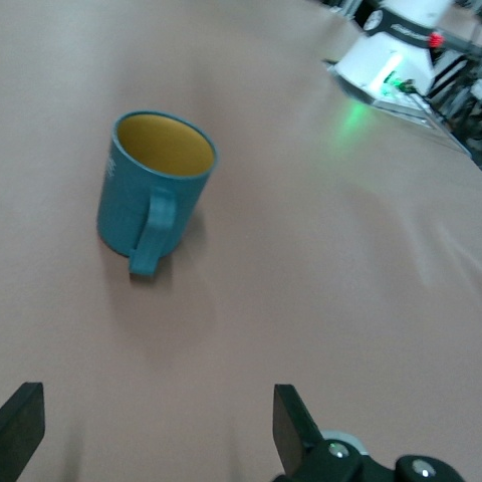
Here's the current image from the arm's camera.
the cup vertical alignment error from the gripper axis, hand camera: 9.3 cm up
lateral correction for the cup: 0.8 cm to the left
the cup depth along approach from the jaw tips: 11.1 cm
